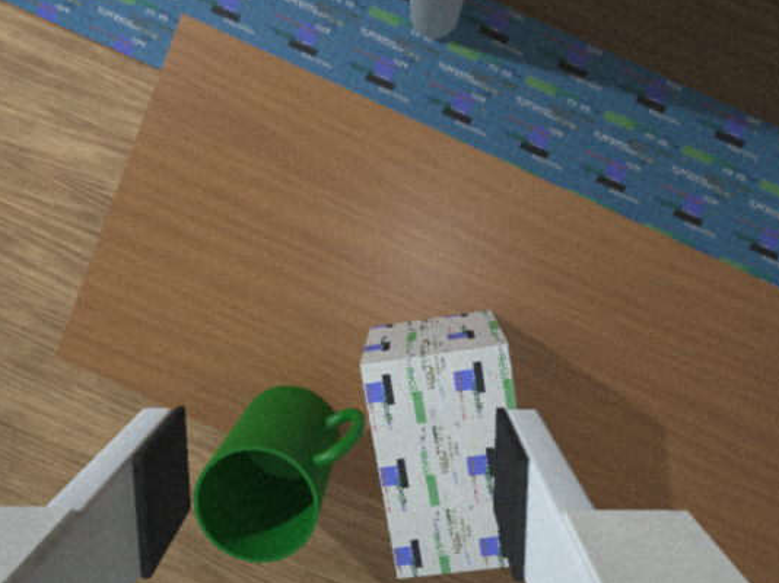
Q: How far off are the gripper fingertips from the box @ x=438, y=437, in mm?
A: around 295 millimeters
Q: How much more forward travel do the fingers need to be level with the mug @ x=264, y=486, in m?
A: around 0.341 meters
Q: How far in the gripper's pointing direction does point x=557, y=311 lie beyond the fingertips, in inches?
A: around 14.0 inches
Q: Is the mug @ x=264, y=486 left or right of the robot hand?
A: left
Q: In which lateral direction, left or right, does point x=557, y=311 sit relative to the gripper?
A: right
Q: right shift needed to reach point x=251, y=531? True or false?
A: false
